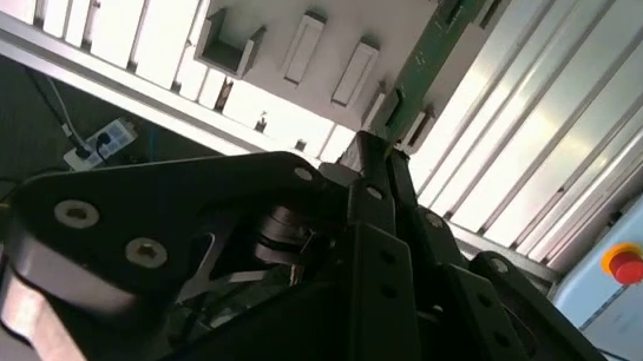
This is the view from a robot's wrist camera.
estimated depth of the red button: 41.0 centimetres
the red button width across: 2.7 centimetres
